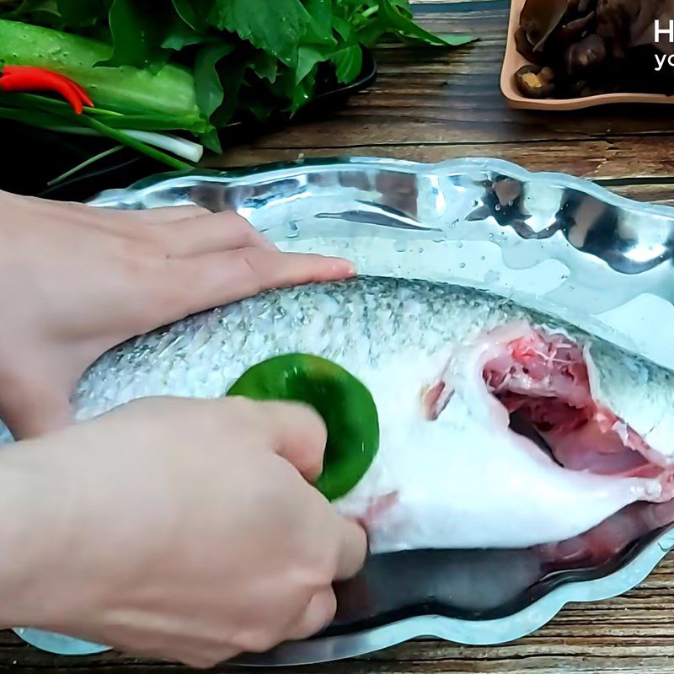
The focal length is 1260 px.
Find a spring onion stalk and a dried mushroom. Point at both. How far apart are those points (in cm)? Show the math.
Spring onion stalk: at (149, 139), depth ≈ 52.6 cm
Dried mushroom: at (535, 82), depth ≈ 51.3 cm
Offset in the image plane ≈ 16.0 cm
Depth offset = 52.6 - 51.3 = 1.3 cm
Total distance = √(offset in the image plane² + depth offset²) = √(16.0² + 1.3²) = 16.1 cm
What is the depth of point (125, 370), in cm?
37.6
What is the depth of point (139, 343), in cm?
37.9
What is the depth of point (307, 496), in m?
0.31
